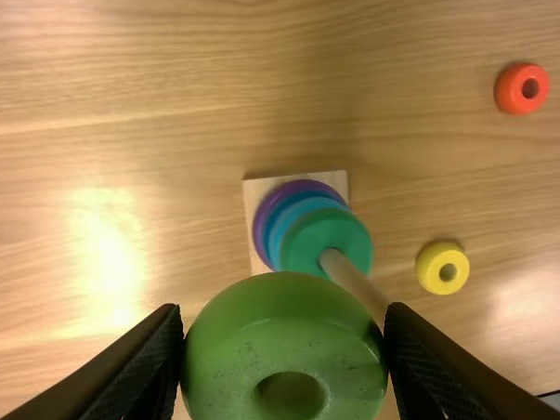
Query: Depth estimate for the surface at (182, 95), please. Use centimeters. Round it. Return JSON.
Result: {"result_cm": 27}
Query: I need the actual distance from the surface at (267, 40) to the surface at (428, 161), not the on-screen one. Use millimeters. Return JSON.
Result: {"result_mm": 173}
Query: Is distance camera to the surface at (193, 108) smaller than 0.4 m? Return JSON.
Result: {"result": true}
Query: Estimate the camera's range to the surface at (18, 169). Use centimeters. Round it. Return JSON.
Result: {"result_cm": 26}
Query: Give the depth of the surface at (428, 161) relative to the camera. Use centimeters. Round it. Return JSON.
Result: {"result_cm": 32}
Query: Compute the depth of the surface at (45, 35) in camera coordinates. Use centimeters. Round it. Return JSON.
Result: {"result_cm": 25}
